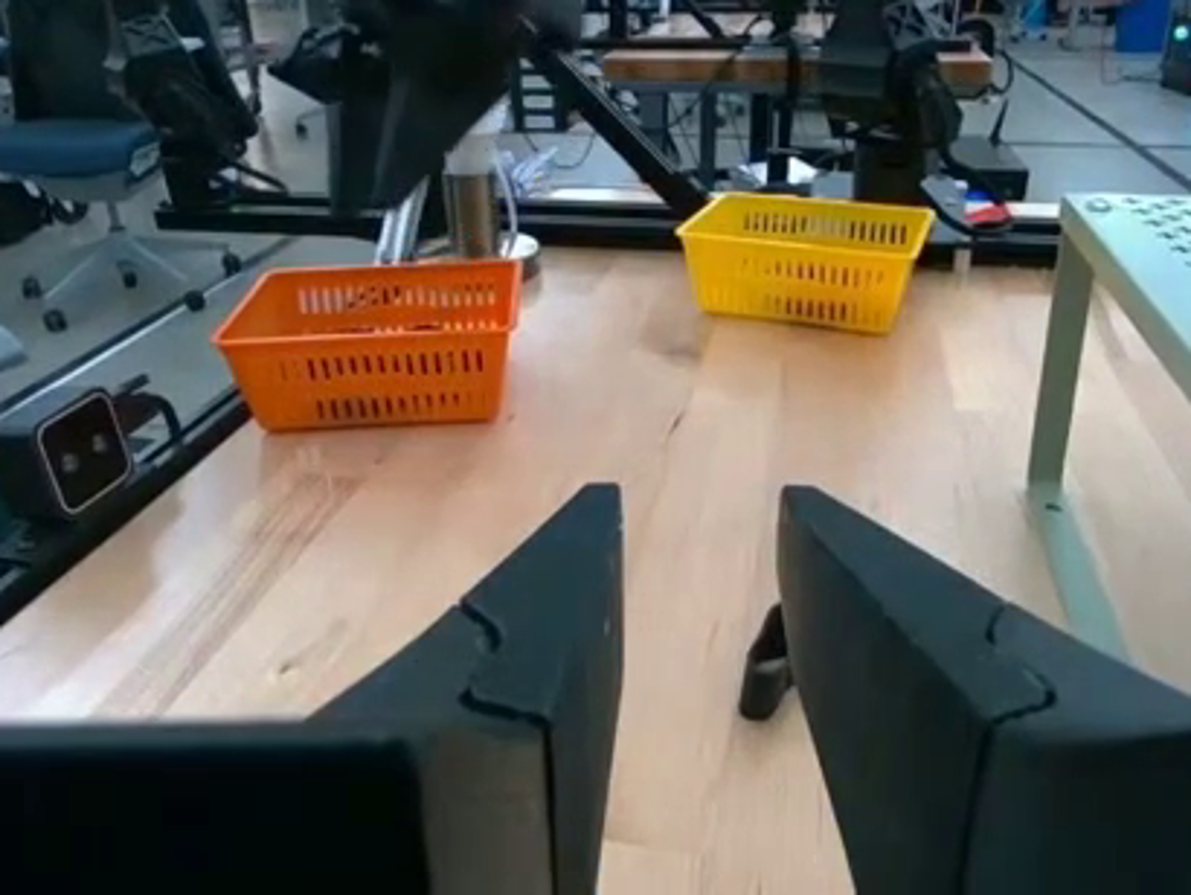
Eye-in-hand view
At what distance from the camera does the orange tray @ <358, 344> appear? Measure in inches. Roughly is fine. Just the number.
18

